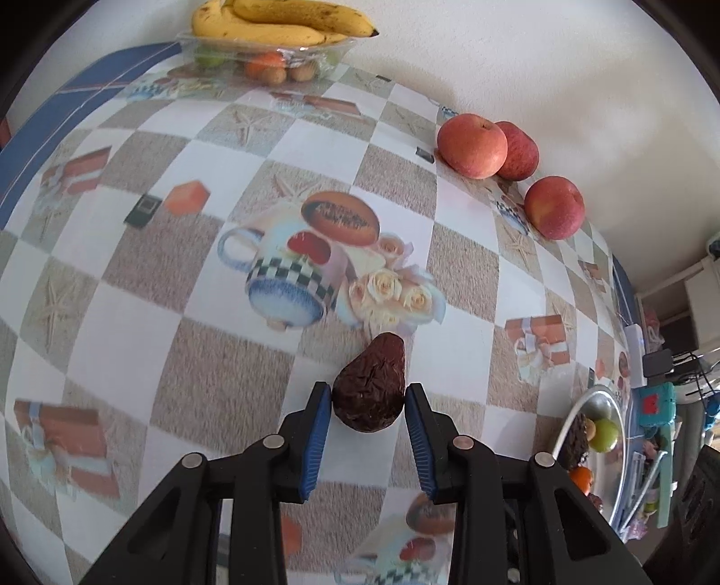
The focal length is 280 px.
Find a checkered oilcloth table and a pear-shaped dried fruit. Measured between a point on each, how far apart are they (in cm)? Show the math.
Checkered oilcloth table: at (135, 315), depth ≈ 11.1 cm
Pear-shaped dried fruit: at (370, 390), depth ≈ 11.6 cm
Offset across the image ≈ 13.0 cm
Depth offset = 11.6 - 11.1 = 0.5 cm
Straight-line distance = sqrt(offset across the image^2 + depth offset^2) = sqrt(13.0^2 + 0.5^2) = 13.0 cm
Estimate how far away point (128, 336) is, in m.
0.11
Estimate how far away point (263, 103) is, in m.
0.18
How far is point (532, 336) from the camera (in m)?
0.21
